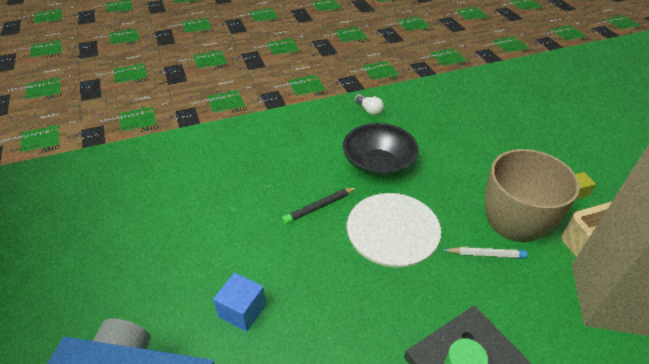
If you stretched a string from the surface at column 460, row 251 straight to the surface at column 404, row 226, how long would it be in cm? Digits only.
6.7
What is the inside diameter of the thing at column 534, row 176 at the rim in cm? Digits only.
8.3
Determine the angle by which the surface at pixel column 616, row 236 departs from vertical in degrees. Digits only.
0
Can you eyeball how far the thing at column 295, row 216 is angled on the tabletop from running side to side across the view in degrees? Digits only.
32
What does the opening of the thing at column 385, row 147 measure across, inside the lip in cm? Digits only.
8.6
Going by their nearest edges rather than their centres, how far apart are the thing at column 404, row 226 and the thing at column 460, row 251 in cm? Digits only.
0.7
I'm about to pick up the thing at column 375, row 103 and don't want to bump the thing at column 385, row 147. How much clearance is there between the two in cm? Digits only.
4.6
